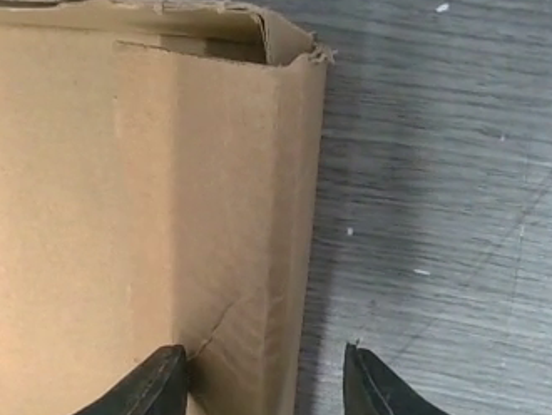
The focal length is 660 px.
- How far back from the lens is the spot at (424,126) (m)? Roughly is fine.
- 0.16 meters.
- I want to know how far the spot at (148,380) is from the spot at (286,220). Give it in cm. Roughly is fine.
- 4 centimeters.
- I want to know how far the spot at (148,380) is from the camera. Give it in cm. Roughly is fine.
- 12 centimeters.
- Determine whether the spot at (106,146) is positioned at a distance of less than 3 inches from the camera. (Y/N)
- N.
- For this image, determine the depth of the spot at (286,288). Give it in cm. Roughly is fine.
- 14 centimeters.
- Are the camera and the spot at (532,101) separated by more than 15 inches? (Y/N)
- N.
